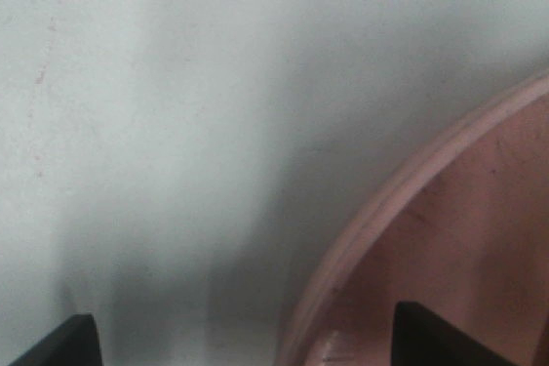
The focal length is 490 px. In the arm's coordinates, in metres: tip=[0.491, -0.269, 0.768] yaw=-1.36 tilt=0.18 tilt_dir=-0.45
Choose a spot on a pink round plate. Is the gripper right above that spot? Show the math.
Pink round plate: pixel (472, 243)
Where the gripper would land: (235, 333)
Gap right in the picture ≈ 0.057 m
Gap up in the picture ≈ 0.025 m
Picture right, in the arm's axes = (cos(yaw), sin(yaw)) = (cos(-1.36), sin(-1.36)) = (0.209, -0.978)
Picture up, in the arm's axes = (-sin(yaw), cos(yaw)) = (0.978, 0.209)
Move = gap right × picture right + gap up × picture up = 0.057 × (0.209, -0.978) + 0.025 × (0.978, 0.209) = (0.036, -0.051) m
Target = tip + move = (0.491, -0.269) + (0.036, -0.051) = (0.527, -0.320) m
Length of the move = √(0.036² + (-0.051)²) = 0.062 m
Lined up (within 0.02 m)? 0.062 ≥ 0.02, so no
